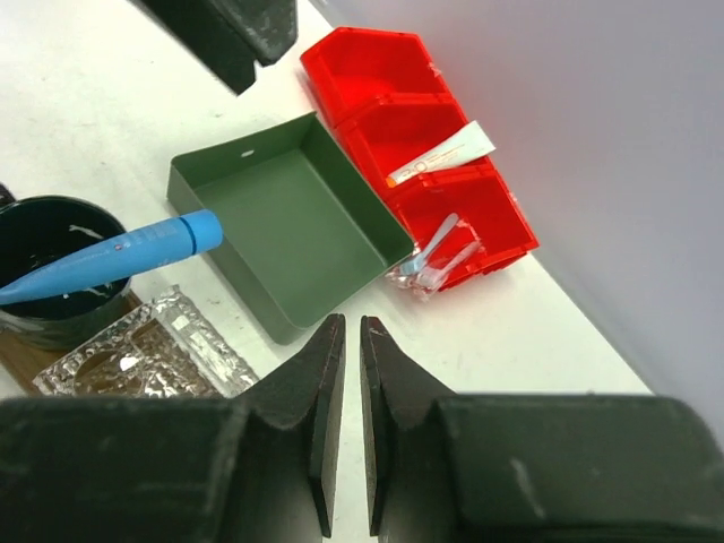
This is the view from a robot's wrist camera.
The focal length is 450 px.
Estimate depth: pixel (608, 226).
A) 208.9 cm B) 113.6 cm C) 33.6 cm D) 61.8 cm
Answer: D)
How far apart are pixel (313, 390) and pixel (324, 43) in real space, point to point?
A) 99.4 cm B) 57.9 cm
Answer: B)
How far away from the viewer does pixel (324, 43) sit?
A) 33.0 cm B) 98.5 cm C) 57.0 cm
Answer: C)
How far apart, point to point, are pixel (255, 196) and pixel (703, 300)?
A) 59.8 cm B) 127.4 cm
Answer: A)
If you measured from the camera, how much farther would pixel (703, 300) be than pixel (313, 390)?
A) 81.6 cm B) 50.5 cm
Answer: B)
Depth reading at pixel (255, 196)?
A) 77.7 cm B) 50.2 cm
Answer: B)
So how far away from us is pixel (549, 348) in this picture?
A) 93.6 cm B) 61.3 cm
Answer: B)
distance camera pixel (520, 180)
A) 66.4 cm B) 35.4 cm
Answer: A)
